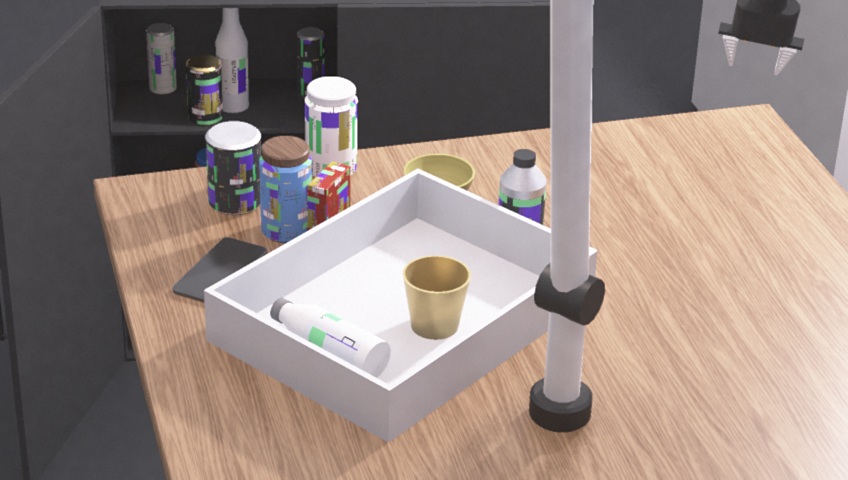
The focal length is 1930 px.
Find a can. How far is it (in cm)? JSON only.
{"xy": [233, 167], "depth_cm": 259.1}
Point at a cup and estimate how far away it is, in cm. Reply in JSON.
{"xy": [435, 295], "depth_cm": 234.6}
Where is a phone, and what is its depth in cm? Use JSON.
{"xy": [217, 266], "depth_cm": 251.3}
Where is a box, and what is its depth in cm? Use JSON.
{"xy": [328, 194], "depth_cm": 254.3}
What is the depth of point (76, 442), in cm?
369.8
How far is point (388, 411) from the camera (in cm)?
220.2
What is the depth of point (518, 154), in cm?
254.3
